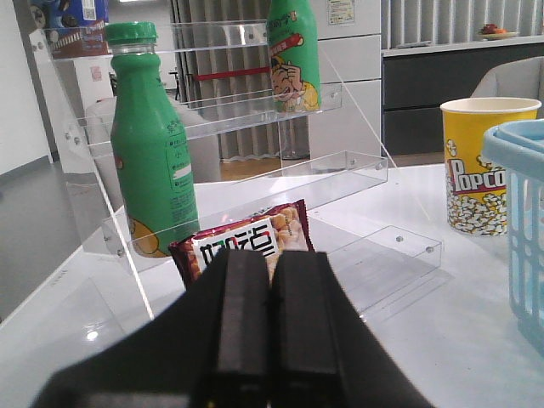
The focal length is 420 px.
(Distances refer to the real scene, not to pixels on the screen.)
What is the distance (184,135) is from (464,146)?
1.228 ft

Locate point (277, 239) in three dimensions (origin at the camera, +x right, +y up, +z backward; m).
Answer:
(0.005, -0.051, -0.395)

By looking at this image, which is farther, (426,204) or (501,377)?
(426,204)

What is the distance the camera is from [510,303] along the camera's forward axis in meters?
0.406

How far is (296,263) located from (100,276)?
21.20 inches

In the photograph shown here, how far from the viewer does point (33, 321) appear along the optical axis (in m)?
0.486

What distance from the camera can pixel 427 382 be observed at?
1.144ft

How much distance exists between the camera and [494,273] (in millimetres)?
496

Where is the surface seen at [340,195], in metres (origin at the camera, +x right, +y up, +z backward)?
(0.082, -0.012, -0.502)

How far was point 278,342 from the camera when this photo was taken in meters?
0.077

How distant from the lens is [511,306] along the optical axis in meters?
0.405

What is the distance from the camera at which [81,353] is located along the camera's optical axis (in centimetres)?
42.5

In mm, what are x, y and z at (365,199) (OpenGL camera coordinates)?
(170, -26, -770)

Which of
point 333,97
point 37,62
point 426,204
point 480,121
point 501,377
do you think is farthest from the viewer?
point 426,204

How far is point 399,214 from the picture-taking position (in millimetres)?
687

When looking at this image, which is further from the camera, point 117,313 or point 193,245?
point 117,313

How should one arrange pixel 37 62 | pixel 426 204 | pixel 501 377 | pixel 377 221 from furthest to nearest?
pixel 426 204 → pixel 377 221 → pixel 37 62 → pixel 501 377

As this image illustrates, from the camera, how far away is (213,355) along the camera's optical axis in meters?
0.074

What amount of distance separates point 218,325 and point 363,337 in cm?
2.8

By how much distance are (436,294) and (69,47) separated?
47.9 centimetres

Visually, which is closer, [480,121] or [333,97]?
[480,121]

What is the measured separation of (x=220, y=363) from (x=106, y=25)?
33.1cm

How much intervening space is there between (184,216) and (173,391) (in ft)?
1.098
